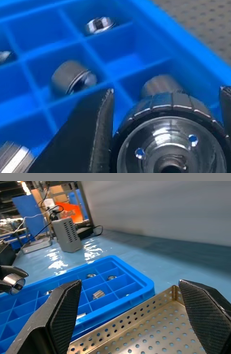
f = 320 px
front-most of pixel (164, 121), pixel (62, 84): Pixel (164, 121).
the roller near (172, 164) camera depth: 3 in.
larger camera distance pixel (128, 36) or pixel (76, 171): Pixel (128, 36).
